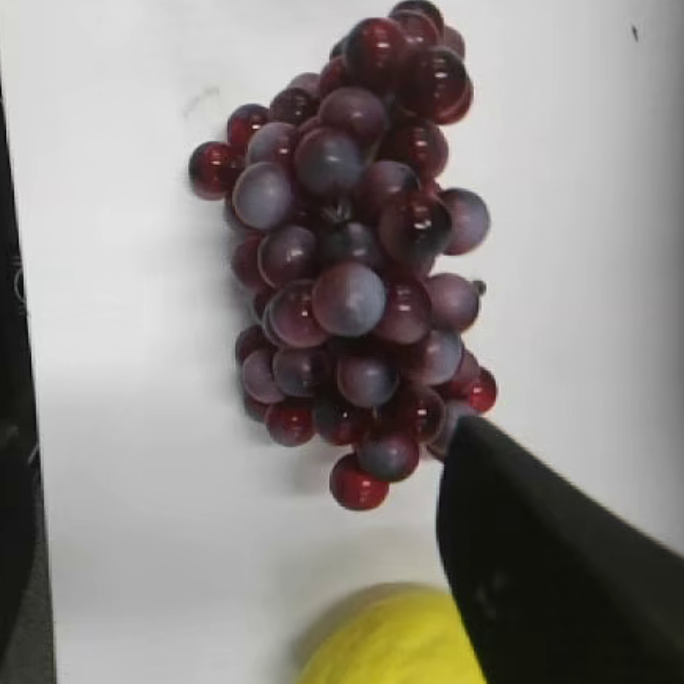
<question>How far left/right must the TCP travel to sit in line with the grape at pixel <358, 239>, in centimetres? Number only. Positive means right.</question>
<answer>3</answer>
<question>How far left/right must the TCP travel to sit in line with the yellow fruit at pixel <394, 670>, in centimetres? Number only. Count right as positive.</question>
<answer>5</answer>
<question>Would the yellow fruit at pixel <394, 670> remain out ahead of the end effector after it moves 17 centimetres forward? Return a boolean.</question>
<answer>false</answer>
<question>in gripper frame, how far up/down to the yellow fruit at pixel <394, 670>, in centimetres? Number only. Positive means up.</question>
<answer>-12</answer>
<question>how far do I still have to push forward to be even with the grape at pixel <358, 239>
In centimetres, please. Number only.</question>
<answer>9</answer>
